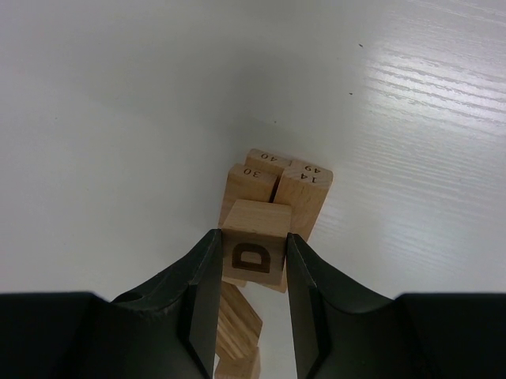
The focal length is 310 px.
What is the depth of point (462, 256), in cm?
18.2
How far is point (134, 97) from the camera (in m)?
0.18
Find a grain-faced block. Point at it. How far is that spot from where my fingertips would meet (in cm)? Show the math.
Where the fingertips would meet: pixel (252, 238), depth ≈ 14.9 cm
Grain-faced block: pixel (255, 229), depth ≈ 13.6 cm
Ahead = object depth - fingertip depth = 13.6 - 14.9 = -1.3 cm
Right of the fingertips ≈ 0.1 cm
Down from the fingertips ≈ -0.6 cm
Distance = √(ahead² + right² + down²) = √((-1.3)² + 0.1² + (-0.6)²) = 1.4 cm
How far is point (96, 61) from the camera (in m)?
0.18
